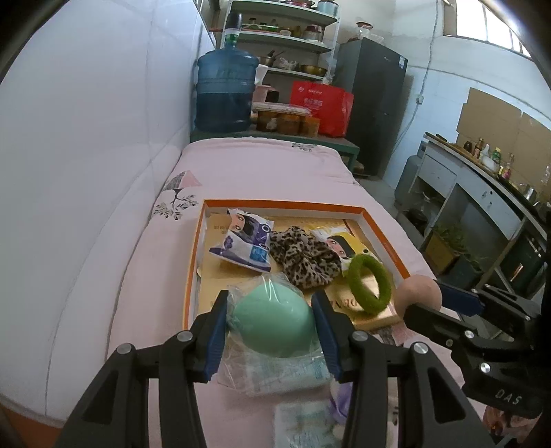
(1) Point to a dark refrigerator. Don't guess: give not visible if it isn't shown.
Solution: (375, 100)
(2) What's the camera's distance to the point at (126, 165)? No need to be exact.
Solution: I'd estimate 26 cm.
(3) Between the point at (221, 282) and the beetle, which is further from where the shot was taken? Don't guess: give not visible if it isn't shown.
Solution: not visible
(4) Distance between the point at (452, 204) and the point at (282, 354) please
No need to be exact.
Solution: ~143 cm
